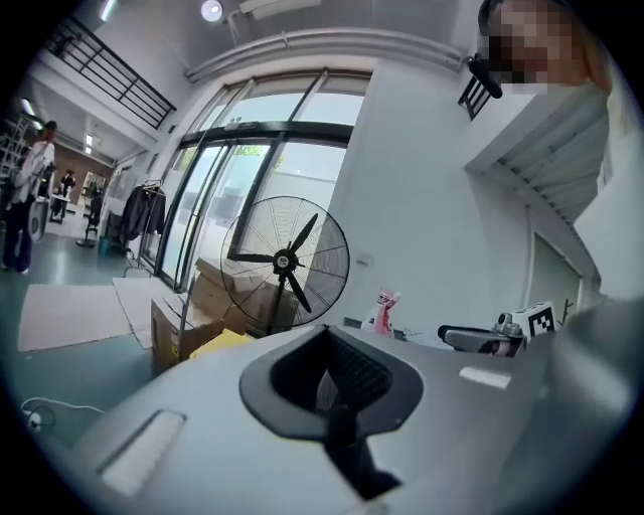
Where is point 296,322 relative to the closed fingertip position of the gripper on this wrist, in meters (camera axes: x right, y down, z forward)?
(-0.179, 0.362, 0.737)

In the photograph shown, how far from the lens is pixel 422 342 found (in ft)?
1.865

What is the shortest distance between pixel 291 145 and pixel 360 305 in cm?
188.1

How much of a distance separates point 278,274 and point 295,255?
15.1cm

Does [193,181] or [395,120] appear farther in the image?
[193,181]

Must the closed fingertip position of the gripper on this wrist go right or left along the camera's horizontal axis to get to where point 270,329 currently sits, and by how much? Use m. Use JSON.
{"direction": "left", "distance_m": 0.371}

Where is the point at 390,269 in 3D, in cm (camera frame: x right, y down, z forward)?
(48.2, 12.0, 105.8)

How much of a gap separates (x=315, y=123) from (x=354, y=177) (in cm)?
103.1

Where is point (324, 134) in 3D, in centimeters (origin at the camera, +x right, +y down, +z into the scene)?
(-0.6, -131.8, 143.6)

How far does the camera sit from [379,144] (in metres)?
1.134

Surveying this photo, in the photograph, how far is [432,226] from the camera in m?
1.035

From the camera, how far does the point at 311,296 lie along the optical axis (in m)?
0.870

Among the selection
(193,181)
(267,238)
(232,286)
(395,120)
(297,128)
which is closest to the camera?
(267,238)

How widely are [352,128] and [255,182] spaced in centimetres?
124.8

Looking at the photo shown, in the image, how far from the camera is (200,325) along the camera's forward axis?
0.751 meters

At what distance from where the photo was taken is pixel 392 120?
1137mm

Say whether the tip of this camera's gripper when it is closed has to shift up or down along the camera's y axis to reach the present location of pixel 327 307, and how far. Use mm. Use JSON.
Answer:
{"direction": "down", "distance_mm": 264}

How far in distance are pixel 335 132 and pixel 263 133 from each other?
950 mm

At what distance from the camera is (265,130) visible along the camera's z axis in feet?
5.038

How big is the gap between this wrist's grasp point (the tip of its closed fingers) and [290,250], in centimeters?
77.6

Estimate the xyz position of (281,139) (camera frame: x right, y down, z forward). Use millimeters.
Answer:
(-524, -1360, 1532)

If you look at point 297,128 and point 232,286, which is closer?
point 232,286

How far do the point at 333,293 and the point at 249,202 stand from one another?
4.479 feet

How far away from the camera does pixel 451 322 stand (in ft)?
3.135

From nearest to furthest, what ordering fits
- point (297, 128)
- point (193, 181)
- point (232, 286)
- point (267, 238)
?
point (267, 238)
point (232, 286)
point (297, 128)
point (193, 181)

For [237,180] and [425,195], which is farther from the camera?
[237,180]

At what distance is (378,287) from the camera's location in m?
1.060
